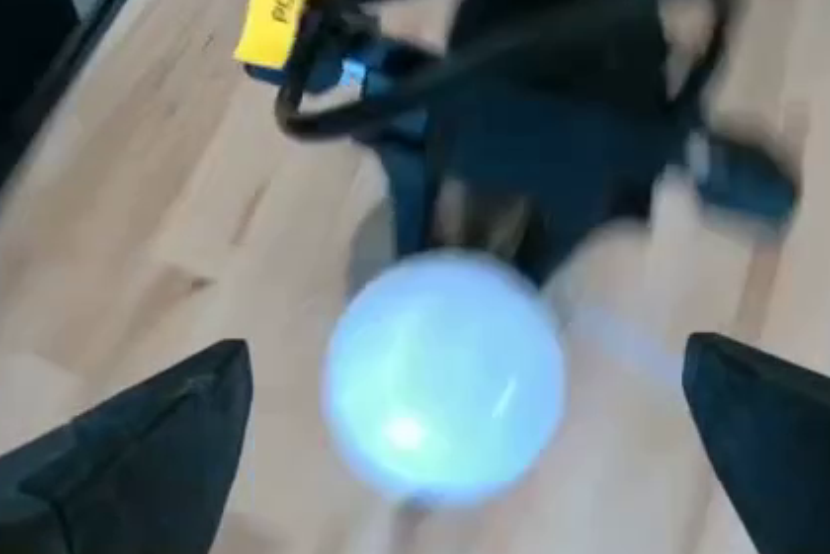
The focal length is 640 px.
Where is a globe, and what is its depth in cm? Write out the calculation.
Position in the image: (443, 396)
Edge pixels: (443, 252), (443, 503)
Size in the image = 503 - 252 = 251 px
Physical size ≈ 6.1 cm
Depth = focal length × physical size / size in the image = 640 × 6.1 / 251 = 15.6 cm
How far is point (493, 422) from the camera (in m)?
0.14
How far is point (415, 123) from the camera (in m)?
0.20
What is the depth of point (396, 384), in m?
0.14
